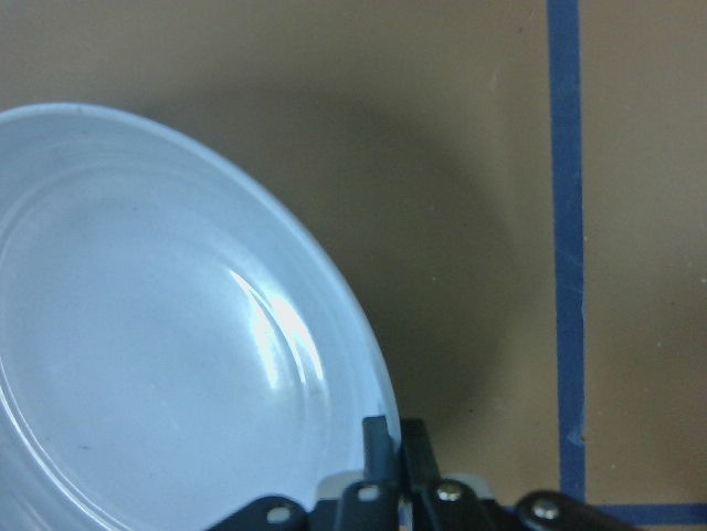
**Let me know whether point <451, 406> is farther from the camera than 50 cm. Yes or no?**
no

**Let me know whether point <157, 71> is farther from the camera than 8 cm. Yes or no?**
yes

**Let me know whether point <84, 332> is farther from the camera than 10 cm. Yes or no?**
yes

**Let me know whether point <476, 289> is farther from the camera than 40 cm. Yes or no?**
no

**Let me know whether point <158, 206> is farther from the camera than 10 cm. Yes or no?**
yes

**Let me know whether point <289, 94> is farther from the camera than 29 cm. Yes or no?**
no

